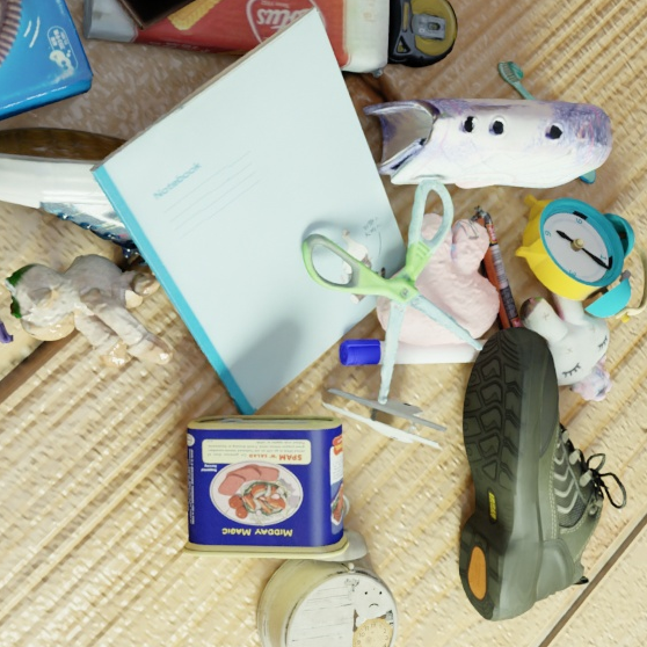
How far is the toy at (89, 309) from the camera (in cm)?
70.2
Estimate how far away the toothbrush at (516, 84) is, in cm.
90.0
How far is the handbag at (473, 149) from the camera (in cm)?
81.0
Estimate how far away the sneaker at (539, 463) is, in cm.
86.2
